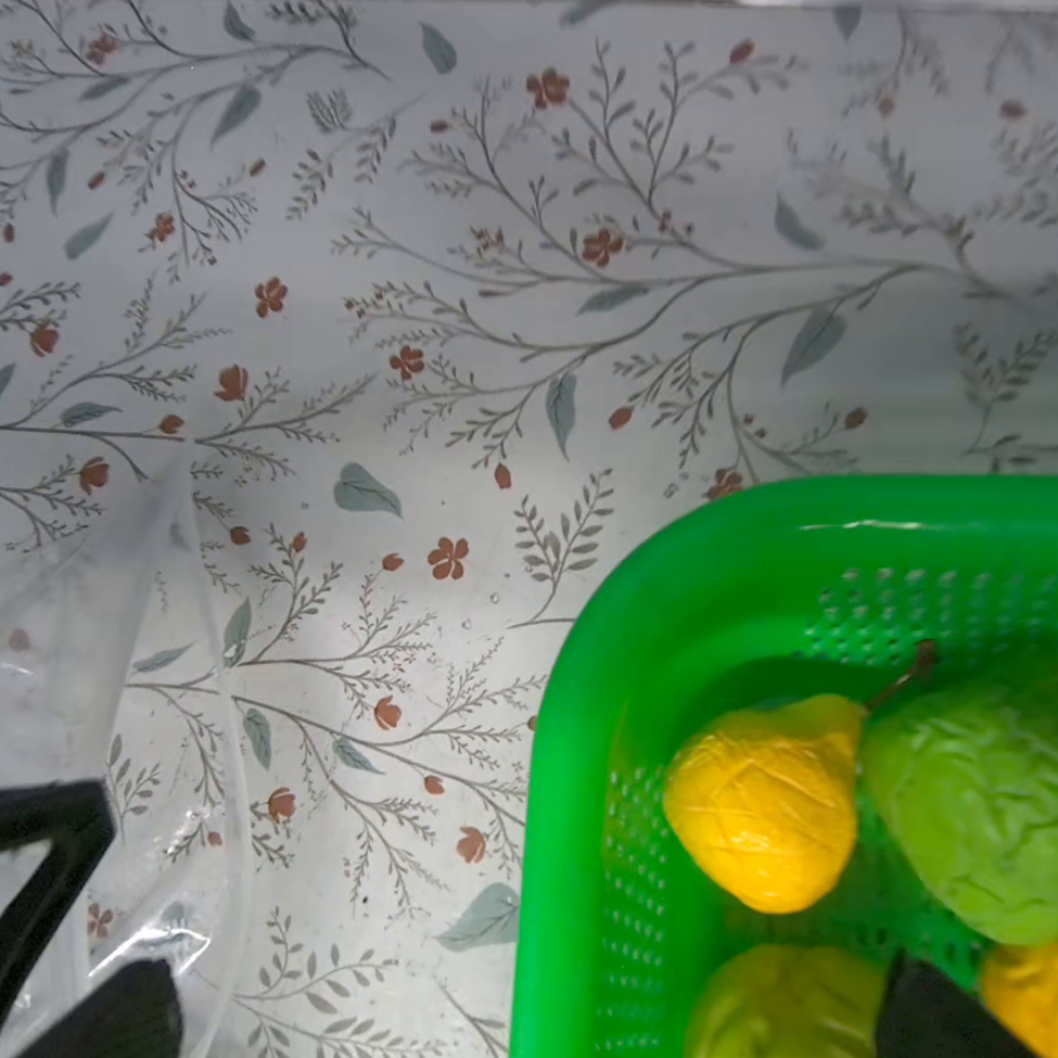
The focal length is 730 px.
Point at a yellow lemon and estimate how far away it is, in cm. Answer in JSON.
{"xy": [761, 781], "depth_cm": 19.8}
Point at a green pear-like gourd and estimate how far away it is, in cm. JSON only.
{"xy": [1021, 781], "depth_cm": 17.1}
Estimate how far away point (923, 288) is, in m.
0.266
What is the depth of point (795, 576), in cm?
18.0
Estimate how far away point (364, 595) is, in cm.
29.0
